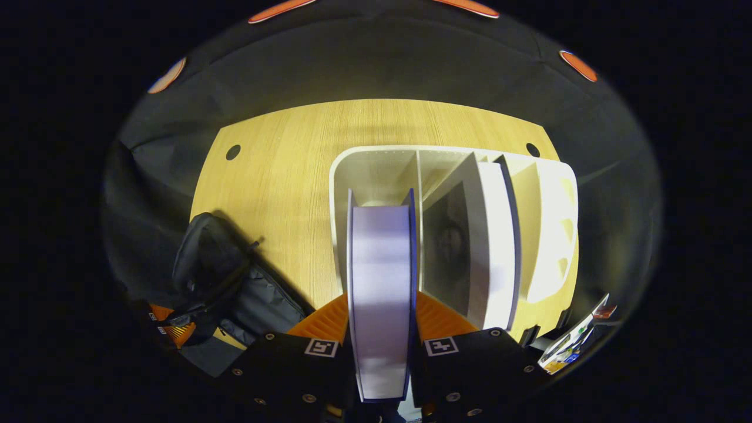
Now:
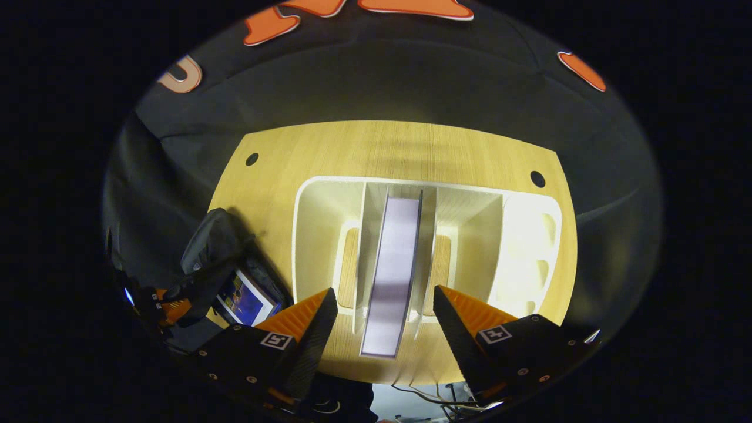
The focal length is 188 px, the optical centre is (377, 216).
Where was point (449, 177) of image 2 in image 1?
hidden
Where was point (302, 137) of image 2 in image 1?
[290, 122]
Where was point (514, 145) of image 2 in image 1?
[507, 122]
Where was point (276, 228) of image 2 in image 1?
[278, 226]
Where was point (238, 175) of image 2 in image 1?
[219, 173]
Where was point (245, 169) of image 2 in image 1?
[226, 165]
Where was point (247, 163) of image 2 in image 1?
[227, 158]
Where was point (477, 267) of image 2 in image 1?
hidden
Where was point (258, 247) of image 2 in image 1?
[260, 255]
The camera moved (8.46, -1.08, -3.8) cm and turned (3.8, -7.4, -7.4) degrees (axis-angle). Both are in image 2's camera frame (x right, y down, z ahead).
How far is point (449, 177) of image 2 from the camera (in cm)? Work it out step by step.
In image 1: hidden, so can't triangulate
Depth by eye: about 38.4 cm
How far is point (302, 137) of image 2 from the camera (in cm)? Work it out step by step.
In image 1: (290, 122)
Lens distortion: too large to triangulate
Depth by eye: about 49.0 cm
